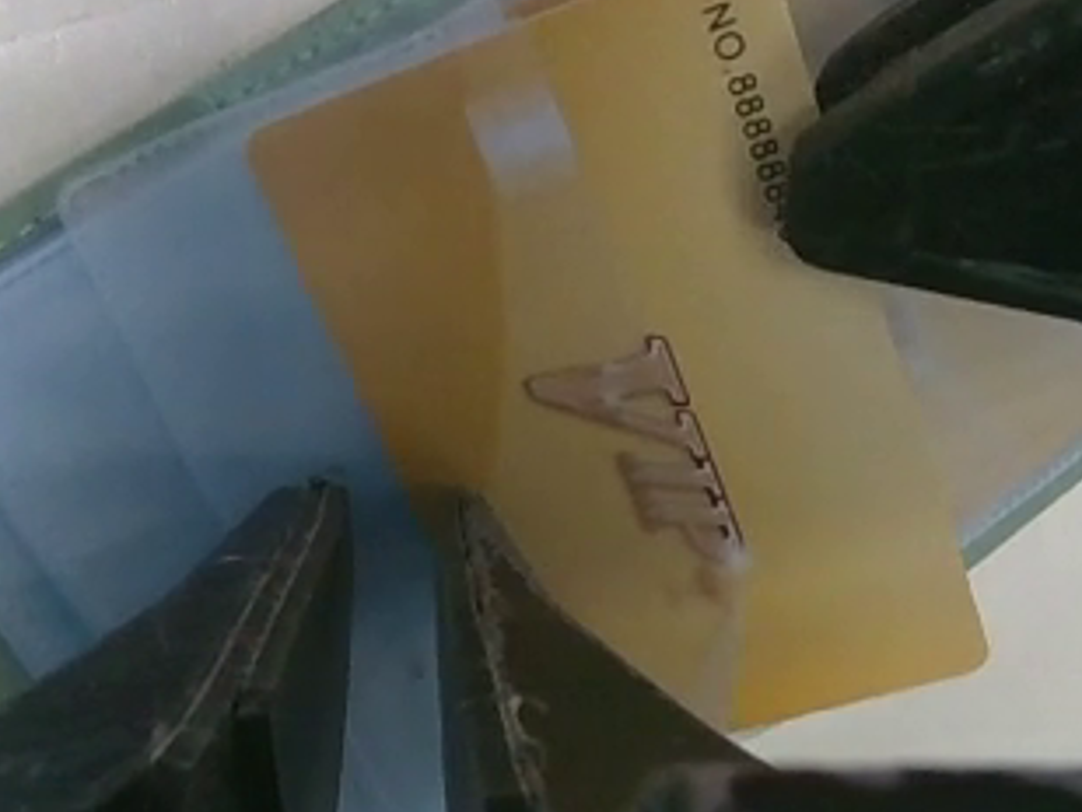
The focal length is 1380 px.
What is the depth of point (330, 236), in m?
0.15
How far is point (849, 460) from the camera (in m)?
0.15
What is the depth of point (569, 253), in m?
0.15
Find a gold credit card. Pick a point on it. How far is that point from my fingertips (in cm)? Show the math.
Where the fingertips would meet: at (382, 505), depth ≈ 15.0 cm
Gold credit card: at (576, 323), depth ≈ 15.0 cm
Ahead = object depth - fingertip depth = 15.0 - 15.0 = 0.0 cm
Right of the fingertips ≈ 2.1 cm
Down from the fingertips ≈ -2.0 cm
Distance = √(ahead² + right² + down²) = √(0.0² + 2.1² + (-2.0)²) = 2.9 cm
